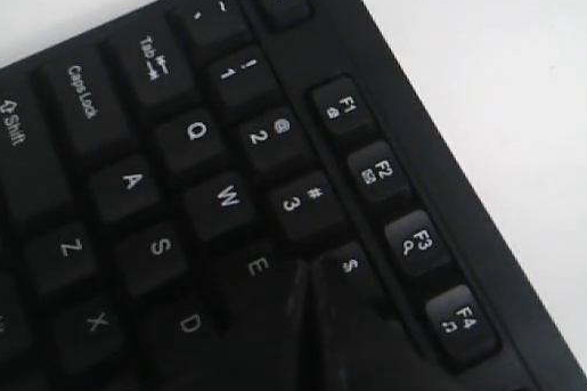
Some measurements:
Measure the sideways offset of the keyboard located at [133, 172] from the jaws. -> 4.2 cm to the left
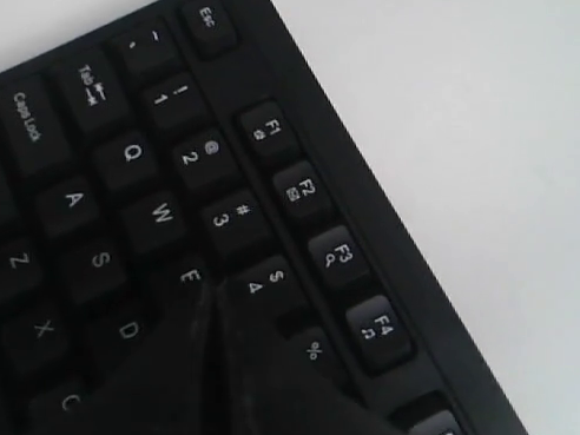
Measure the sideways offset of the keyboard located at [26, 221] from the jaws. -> 4.8 cm to the left
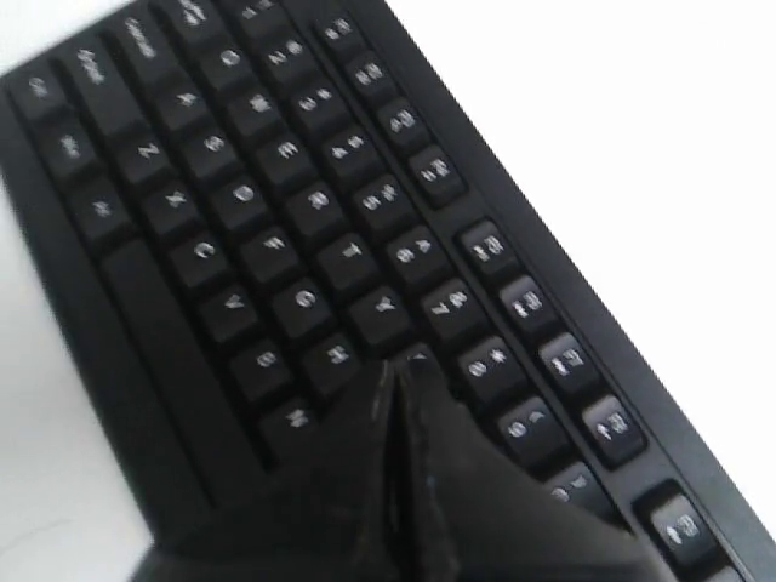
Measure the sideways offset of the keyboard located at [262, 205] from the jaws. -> 3.9 cm to the left
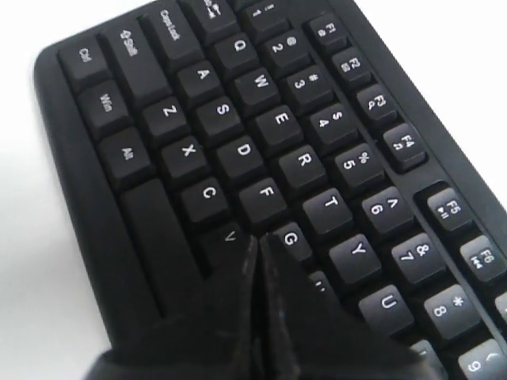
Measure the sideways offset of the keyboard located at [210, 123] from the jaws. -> 1.8 cm to the left
